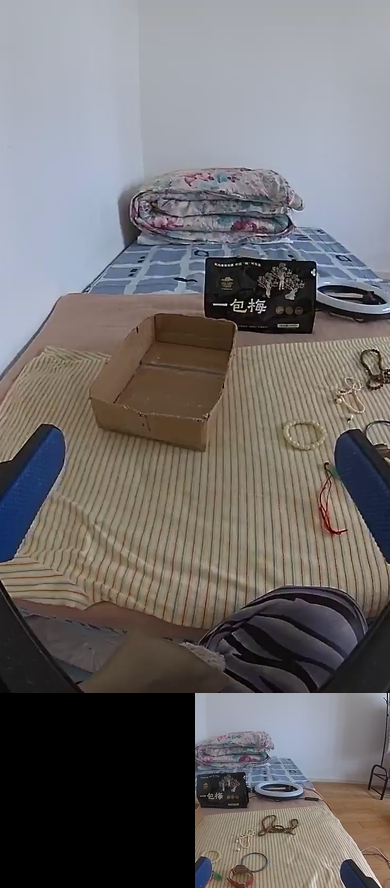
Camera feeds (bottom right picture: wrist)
- the point at (209, 753) / the black snack bag located at (222, 790) distance (centimeters): 84
- viewer distance to the black snack bag located at (222, 790) (centimeters): 63
- lens-to-brown-strap watch located at (240, 876) distance (centimeters): 32
- camera range to the folded quilt located at (232, 748) (centimeters): 130
- farther from viewpoint the point at (342, 778) vs the point at (289, 785): point at (342, 778)
- the brown-strap watch located at (240, 876) distance from the folded quilt located at (232, 748) (centimeters): 122
- the point at (362, 879) depth (centimeters): 7
